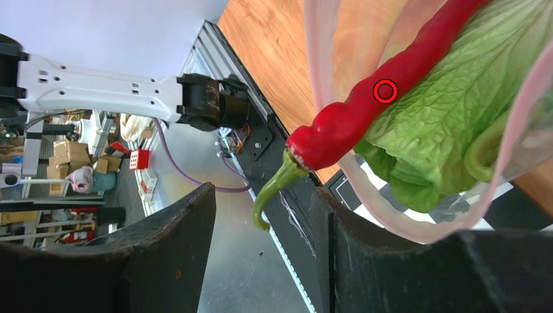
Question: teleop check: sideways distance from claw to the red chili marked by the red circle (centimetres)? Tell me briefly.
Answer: Around 6.4 centimetres to the right.

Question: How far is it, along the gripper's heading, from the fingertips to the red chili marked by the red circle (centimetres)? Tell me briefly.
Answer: Roughly 3.6 centimetres.

